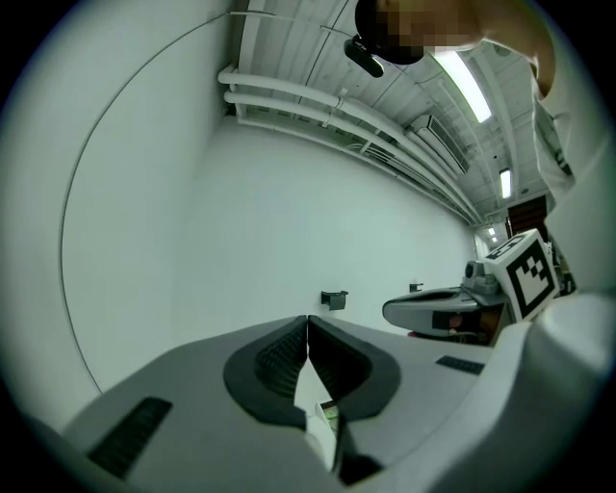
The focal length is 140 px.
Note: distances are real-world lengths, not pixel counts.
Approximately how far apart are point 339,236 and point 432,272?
1660 millimetres

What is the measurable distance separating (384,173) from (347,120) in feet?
2.94

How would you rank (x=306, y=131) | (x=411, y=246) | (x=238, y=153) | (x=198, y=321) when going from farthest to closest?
(x=411, y=246)
(x=306, y=131)
(x=238, y=153)
(x=198, y=321)

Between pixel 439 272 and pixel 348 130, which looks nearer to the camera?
pixel 348 130

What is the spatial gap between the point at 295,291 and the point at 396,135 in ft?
5.70

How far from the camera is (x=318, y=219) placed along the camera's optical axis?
46.44 inches

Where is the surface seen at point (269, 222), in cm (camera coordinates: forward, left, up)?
(103.2, 27.7, 16.4)

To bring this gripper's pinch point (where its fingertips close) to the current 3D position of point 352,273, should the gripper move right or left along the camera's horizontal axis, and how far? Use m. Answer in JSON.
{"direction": "right", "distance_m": 0.382}

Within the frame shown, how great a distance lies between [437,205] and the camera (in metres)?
2.18

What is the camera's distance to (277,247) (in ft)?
3.34

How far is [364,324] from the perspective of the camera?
3.725 ft

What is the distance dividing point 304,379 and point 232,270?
0.78 metres

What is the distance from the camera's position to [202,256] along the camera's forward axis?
0.83m

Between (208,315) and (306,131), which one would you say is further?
(306,131)

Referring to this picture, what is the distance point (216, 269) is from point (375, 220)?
148.8 centimetres

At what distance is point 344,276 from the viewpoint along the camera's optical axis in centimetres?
115.6

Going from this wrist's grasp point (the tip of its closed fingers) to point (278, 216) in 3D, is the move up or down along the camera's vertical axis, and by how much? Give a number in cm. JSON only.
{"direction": "up", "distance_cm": 27.3}

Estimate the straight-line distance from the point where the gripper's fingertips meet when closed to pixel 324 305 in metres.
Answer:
1.03

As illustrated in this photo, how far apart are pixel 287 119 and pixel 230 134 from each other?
0.66 metres

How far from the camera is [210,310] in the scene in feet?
2.56

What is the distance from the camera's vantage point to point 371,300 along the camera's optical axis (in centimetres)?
120.6

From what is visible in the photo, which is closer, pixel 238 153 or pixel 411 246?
pixel 238 153

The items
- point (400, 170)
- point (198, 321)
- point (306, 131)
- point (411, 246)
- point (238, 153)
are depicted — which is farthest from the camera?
point (400, 170)

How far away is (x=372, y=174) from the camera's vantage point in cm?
157.2

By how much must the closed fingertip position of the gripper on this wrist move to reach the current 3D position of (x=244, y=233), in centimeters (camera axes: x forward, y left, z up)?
(84.9, 43.9, 13.5)

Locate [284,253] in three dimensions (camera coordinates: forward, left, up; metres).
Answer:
(1.026, 0.162, -0.061)

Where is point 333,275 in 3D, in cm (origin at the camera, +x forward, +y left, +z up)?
(112.4, -21.0, -24.4)
